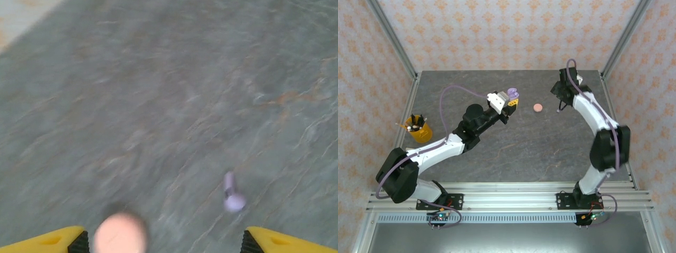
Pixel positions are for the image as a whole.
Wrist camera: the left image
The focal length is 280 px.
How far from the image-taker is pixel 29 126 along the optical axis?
12.78 inches

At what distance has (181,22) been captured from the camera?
295 millimetres

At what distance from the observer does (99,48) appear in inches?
12.57

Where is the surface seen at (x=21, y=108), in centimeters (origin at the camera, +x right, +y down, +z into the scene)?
(-18.3, -2.2, 33.5)

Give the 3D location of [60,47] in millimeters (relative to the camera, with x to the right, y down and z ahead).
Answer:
(-134, -97, 337)

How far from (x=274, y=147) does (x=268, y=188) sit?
36 mm

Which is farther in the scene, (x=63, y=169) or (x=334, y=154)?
(x=63, y=169)

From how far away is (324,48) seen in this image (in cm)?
24.6

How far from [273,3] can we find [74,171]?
0.264m

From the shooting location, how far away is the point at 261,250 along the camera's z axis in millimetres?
75

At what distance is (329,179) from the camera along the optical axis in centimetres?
22.2

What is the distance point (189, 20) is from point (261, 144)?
0.150 m

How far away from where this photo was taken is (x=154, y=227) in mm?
255

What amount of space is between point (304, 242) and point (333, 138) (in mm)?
183

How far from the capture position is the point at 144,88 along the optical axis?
290 millimetres

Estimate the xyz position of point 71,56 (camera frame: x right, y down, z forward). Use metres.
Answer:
(-0.117, -0.084, 0.329)

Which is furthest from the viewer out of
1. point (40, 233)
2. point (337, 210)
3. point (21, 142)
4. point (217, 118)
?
point (21, 142)

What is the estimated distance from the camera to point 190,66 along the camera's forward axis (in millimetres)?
281

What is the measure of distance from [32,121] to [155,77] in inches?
6.26

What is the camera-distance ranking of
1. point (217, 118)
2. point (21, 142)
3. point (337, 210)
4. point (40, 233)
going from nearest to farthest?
point (337, 210), point (217, 118), point (40, 233), point (21, 142)

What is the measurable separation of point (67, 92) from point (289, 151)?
0.244 meters

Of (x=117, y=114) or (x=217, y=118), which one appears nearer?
(x=217, y=118)

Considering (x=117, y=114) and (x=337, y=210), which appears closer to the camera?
(x=337, y=210)
